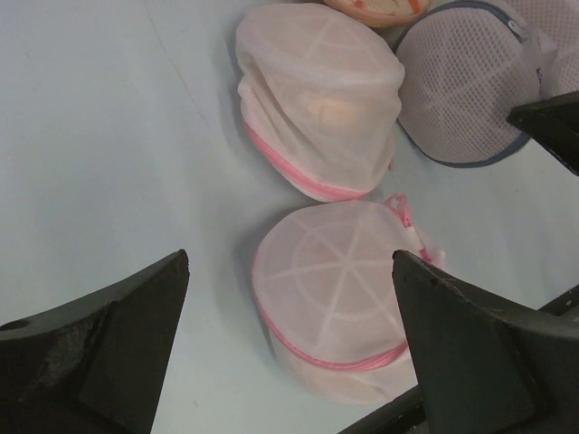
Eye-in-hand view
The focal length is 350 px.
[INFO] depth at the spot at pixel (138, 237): 310 millimetres
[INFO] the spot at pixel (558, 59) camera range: 313 millimetres
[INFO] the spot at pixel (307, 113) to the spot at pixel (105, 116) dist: 177 millimetres
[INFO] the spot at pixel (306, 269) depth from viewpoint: 289 millimetres
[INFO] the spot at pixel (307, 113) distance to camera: 317 millimetres
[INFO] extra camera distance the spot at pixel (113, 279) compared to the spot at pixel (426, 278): 188 millimetres
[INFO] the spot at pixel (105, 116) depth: 307 millimetres
